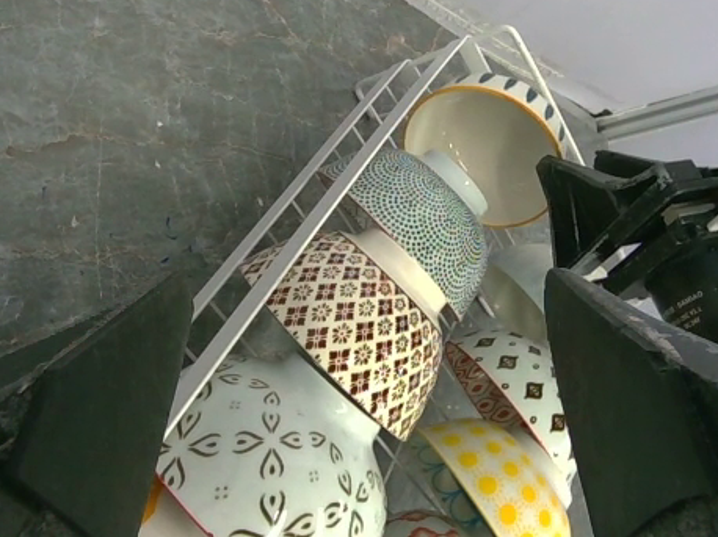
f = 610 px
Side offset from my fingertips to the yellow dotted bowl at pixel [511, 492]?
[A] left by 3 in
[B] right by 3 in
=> [B]
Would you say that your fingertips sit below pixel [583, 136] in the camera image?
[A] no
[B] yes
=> [B]
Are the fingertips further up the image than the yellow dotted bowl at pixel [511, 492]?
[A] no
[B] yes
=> [B]
